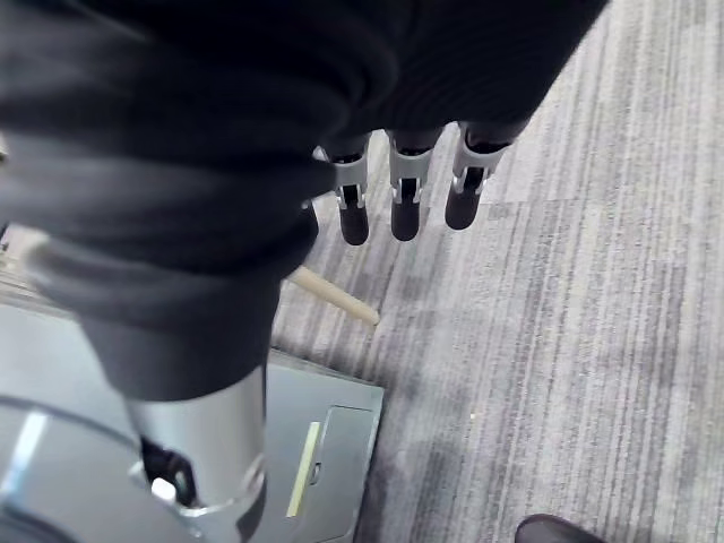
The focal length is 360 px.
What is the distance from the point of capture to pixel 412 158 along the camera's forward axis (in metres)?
0.14

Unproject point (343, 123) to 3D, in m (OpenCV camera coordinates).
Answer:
(0.000, -0.029, 0.062)

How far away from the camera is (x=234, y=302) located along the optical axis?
0.201 ft

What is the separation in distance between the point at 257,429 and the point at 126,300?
0.04 meters

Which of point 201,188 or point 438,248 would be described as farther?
point 438,248

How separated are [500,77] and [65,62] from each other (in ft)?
0.25

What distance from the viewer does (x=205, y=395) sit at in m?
0.07

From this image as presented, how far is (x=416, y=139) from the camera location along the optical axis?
124 millimetres

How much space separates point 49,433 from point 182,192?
0.796ft

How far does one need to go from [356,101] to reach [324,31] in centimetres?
1.6

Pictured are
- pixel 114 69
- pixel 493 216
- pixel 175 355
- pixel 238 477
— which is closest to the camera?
pixel 114 69

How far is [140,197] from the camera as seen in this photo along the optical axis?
4.8 cm

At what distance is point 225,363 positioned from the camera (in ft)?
0.22

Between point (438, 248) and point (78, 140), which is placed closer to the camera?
point (78, 140)

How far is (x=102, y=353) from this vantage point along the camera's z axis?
6.4 centimetres

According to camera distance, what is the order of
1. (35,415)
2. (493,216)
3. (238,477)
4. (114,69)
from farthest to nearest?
(493,216), (35,415), (238,477), (114,69)

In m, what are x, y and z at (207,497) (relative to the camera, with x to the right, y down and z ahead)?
(-0.031, 0.048, 0.082)

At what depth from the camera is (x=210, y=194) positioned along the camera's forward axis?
1.98 inches

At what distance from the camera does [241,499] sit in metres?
0.09

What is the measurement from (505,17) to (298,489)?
41.4 cm

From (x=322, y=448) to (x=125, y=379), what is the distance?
1.279ft

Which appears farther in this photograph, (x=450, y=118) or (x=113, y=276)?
(x=450, y=118)

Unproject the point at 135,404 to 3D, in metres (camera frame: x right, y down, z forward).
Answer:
(-0.040, 0.022, 0.069)
